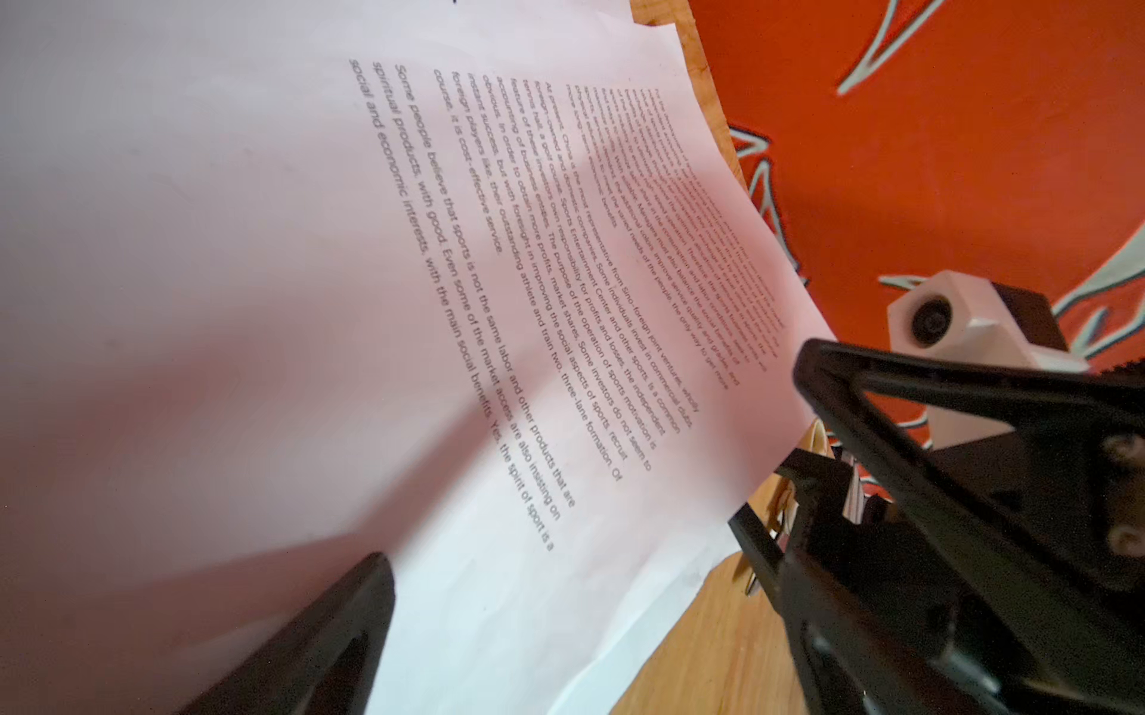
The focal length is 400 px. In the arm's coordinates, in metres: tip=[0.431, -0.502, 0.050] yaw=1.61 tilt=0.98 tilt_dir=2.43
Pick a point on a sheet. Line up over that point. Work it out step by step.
Sheet: at (407, 304)
Spot straight below the gripper: (502, 548)
Offset right in the picture ≈ -0.032 m
Offset up in the picture ≈ 0.062 m
Picture right, in the arm's axes = (cos(yaw), sin(yaw)) = (cos(1.61), sin(1.61)) = (-0.039, 0.999)
Picture up, in the arm's axes = (-sin(yaw), cos(yaw)) = (-0.999, -0.039)
Move = offset right · picture right + offset up · picture up = -0.032 · (-0.039, 0.999) + 0.062 · (-0.999, -0.039) = (-0.061, -0.034) m
New position = tip + move = (0.431, -0.502) + (-0.061, -0.034) = (0.370, -0.536) m
Distance to move = √((-0.061)² + (-0.034)²) = 0.070 m
Lined up to begin with (within 0.02 m)? 0.070 ≥ 0.02, so no
